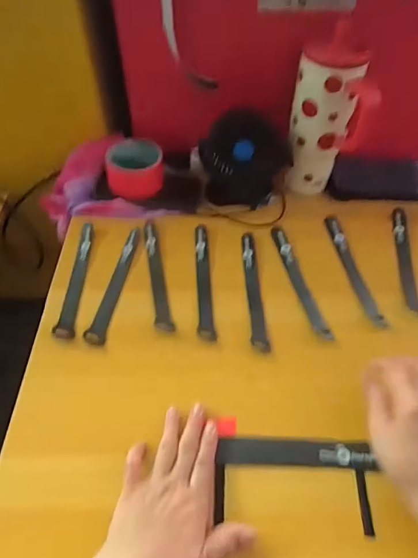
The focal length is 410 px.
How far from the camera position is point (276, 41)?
0.536m

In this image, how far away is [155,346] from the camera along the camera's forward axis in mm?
500

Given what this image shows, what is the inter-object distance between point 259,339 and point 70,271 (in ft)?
0.905

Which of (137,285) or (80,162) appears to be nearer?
(137,285)

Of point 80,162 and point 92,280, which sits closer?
point 92,280

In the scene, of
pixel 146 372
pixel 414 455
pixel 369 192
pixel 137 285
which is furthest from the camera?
pixel 369 192

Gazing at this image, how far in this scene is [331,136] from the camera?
0.569m

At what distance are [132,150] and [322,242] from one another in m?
0.317

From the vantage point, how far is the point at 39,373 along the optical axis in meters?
0.465

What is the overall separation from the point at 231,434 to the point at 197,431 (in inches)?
1.41

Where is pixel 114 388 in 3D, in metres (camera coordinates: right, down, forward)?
(-0.109, 0.126, 0.468)

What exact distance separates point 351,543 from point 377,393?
0.137 metres

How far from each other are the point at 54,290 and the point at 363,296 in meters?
0.408

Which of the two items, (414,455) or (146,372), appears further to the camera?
(146,372)

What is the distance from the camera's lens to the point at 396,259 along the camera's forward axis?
1.940 feet

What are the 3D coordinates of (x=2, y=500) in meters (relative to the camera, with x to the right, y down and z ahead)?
(-0.200, 0.214, 0.396)

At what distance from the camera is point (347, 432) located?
422mm

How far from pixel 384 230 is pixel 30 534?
23.27 inches

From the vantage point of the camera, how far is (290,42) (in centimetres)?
53.0

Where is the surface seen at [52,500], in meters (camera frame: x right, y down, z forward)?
(-0.158, 0.222, 0.412)

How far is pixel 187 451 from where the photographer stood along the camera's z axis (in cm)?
40.7

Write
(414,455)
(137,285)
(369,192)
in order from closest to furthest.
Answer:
(414,455)
(137,285)
(369,192)

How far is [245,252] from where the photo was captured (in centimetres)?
58.7
